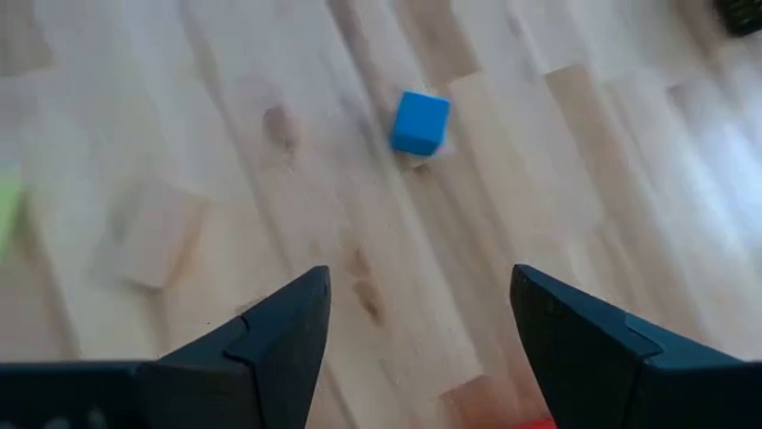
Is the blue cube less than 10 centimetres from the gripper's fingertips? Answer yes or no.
No.

